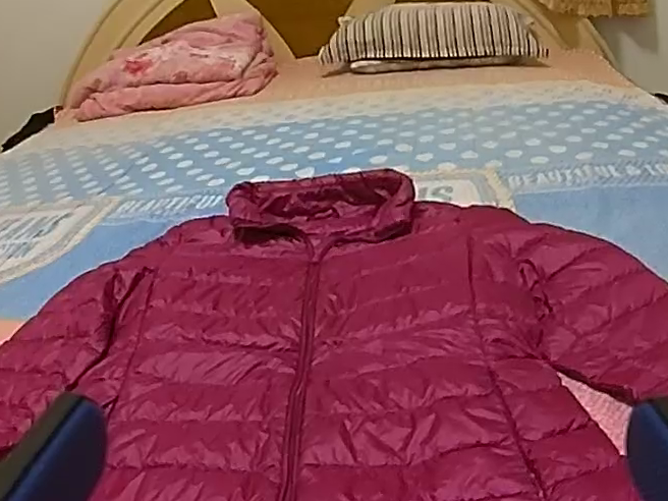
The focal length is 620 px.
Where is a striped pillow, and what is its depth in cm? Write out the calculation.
Position in the image: (438, 34)
Endpoints: (329, 40), (531, 29)
Span in pixels = sqrt((531 - 329)^2 + (40 - 29)^2) = 202 px
Physical span ≈ 54.8 cm
Distance = focal length * physical span / span in pixels = 620 * 54.8 / 202 = 168.2 cm
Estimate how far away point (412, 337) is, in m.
0.455
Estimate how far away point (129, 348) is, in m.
0.473
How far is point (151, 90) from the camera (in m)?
1.576
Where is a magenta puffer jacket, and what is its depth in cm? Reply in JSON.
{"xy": [358, 470], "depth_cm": 34.5}
